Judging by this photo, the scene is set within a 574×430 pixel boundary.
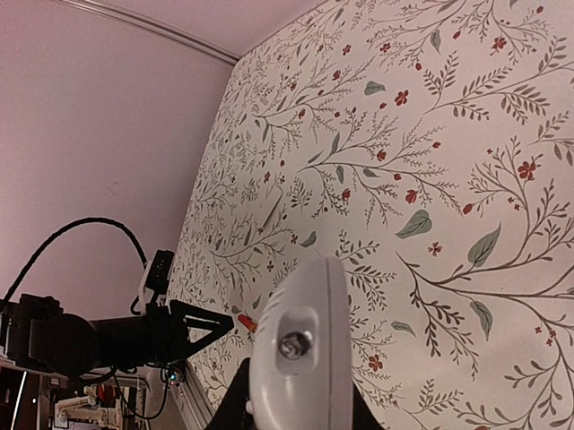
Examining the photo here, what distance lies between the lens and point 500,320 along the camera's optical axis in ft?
0.495

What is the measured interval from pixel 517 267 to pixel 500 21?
20.1 cm

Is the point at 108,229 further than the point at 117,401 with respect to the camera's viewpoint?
No

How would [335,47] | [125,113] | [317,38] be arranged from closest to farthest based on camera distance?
[335,47] < [317,38] < [125,113]

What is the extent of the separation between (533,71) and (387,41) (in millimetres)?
176

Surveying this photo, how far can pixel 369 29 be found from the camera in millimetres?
324

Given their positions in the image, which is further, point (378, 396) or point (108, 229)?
point (108, 229)

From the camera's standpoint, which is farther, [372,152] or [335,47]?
[335,47]

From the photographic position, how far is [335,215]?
30.4 centimetres

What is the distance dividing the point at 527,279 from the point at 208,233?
542 mm

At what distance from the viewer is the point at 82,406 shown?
3.326 ft

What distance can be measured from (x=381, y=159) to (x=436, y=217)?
83 millimetres

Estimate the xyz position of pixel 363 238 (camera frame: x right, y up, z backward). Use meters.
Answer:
(0.067, -0.022, -0.266)

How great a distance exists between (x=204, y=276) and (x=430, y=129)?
47.7 cm

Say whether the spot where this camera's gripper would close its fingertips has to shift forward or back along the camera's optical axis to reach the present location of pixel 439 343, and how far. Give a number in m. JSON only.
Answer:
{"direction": "forward", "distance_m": 0.088}

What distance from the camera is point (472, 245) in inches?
7.12

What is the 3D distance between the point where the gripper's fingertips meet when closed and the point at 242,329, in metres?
0.332

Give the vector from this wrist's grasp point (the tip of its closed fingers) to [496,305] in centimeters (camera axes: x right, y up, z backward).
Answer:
(12.9, -0.5, -6.3)

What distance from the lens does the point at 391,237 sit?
0.241 m

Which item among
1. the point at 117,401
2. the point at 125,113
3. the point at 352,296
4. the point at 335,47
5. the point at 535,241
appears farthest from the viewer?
the point at 117,401

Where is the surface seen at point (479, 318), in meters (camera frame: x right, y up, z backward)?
(0.123, -0.067, -0.163)

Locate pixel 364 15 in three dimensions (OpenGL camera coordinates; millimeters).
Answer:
(101, 264, -340)

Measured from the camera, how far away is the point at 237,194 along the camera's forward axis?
0.519 meters

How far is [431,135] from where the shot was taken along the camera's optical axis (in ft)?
0.746

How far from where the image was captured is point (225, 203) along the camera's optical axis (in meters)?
0.552

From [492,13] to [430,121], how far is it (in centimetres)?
12.2

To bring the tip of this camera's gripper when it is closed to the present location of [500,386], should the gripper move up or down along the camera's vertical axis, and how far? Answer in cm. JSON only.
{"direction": "down", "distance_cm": 5.4}
